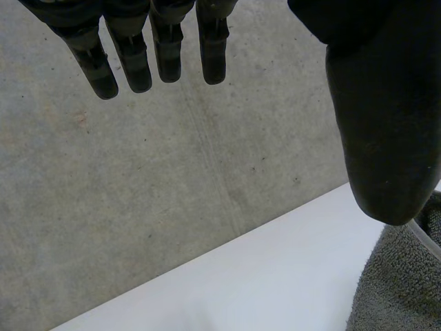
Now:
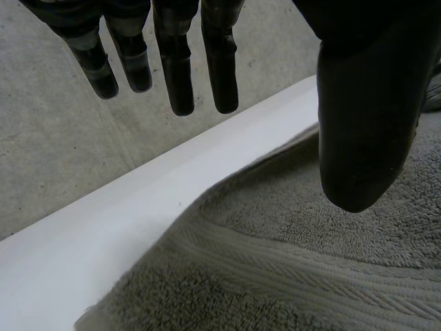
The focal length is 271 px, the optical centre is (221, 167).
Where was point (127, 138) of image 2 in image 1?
[237, 211]
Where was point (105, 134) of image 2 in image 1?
[222, 208]
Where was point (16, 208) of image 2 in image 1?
[162, 258]
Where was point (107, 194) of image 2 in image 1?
[220, 260]
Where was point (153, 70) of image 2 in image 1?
[262, 159]
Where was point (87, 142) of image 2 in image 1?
[209, 214]
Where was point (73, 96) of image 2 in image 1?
[204, 181]
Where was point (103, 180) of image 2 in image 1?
[217, 243]
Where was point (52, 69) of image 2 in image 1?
[193, 163]
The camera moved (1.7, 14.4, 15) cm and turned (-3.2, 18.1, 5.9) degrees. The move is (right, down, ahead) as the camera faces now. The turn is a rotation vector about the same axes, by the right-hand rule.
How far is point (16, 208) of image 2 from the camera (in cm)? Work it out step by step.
Match in image 1: (162, 258)
Lens distortion: small
Without the rotation = (162, 258) rotated by (3.2, -18.1, -5.9) degrees = (75, 262)
Parallax in x = 75 − 16 = 59 px
Pixels from centre = 75 − 221 = -146 px
Depth = (focal length × move right − pixels from centre × move ahead) / parallax = (271 × 1.7 − (-146) × 15) / 59 = (460.7 − (-2190)) / 59 = 2650.7 / 59 = 44.9 cm
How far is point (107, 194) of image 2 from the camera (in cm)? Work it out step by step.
Match in image 1: (220, 260)
Lens distortion: small
Without the rotation = (220, 260) rotated by (3.2, -18.1, -5.9) degrees = (142, 251)
Parallax in y = 251 − 194 = 57 px
Pixels from centre = 251 − 167 = 84 px
Depth = (focal length × move down − pixels from centre × move ahead) / parallax = (271 × 14.4 − 84 × 15) / 57 = (3902.4 − 1260) / 57 = 2642.4 / 57 = 46.4 cm
